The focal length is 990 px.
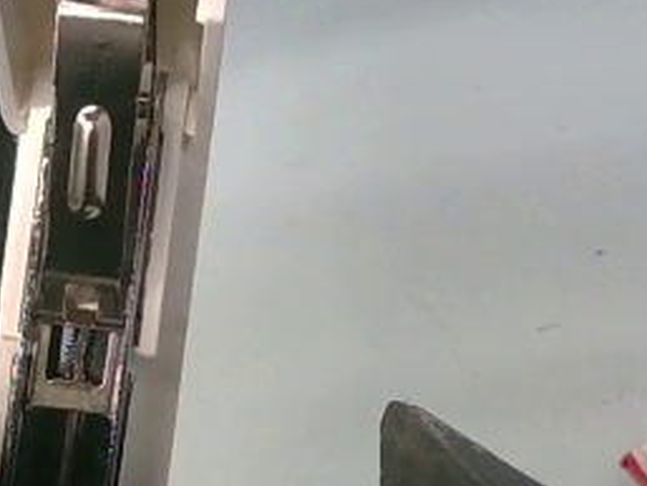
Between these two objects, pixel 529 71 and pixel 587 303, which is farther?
pixel 529 71

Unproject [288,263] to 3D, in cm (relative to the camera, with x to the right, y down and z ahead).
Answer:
(-1.7, 1.0, 45.5)

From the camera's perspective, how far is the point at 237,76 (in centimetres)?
54.7

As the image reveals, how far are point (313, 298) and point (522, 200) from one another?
10.7cm

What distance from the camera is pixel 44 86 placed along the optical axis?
13.1 centimetres

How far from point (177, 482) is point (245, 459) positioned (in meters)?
0.029

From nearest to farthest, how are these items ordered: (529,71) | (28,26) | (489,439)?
1. (28,26)
2. (489,439)
3. (529,71)

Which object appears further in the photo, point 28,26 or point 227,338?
point 227,338

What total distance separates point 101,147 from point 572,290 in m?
0.331

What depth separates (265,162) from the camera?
1.637 ft

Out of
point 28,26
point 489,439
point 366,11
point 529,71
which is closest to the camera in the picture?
point 28,26

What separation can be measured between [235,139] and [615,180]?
182mm

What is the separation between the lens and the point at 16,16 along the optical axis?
0.399 feet

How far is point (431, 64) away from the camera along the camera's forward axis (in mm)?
536

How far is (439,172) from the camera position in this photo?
48.4 centimetres

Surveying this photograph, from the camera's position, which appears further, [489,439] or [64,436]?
[489,439]

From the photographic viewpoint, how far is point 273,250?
18.17 inches

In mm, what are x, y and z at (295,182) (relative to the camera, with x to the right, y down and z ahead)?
(-15, -29, 489)

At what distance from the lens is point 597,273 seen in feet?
1.434

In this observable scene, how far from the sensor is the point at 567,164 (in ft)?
1.574

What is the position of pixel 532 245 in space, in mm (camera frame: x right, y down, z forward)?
(89, 2, 449)

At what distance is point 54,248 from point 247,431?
10.85 inches

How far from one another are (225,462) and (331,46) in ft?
0.848
